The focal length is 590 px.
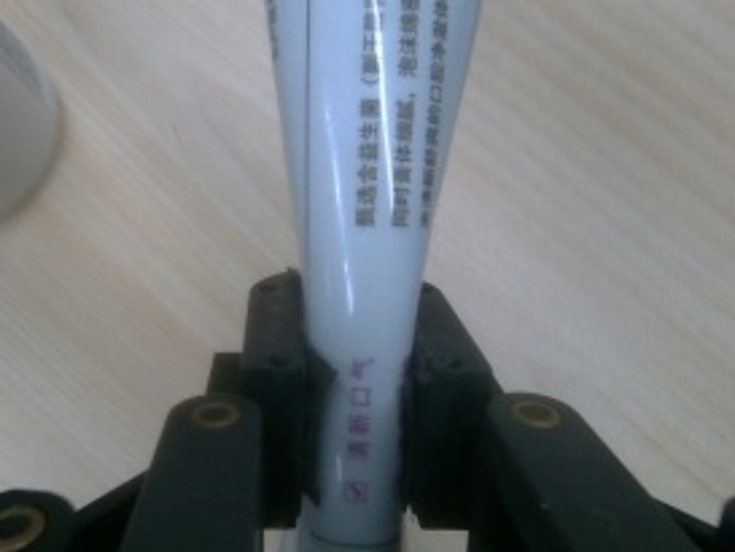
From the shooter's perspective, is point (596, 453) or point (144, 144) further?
point (144, 144)

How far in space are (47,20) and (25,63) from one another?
0.034m

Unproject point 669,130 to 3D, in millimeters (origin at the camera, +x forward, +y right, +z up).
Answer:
(207, 98, 48)

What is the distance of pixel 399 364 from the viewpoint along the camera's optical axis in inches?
3.21

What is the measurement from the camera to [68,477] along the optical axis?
0.179 meters

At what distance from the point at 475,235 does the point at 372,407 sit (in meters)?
0.126

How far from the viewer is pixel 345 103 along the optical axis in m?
0.073

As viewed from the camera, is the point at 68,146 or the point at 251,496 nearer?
the point at 251,496

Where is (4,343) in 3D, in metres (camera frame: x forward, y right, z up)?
(0.181, -0.122, -0.023)

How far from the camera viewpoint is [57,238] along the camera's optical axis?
18.6 cm

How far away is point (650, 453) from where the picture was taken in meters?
0.196

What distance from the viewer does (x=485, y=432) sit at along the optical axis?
73 millimetres

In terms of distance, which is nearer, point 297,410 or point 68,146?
point 297,410

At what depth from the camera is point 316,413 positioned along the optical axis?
8.1 centimetres

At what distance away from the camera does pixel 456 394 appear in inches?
2.99

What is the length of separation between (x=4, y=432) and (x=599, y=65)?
0.766 feet

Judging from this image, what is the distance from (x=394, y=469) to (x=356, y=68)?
2.11 inches
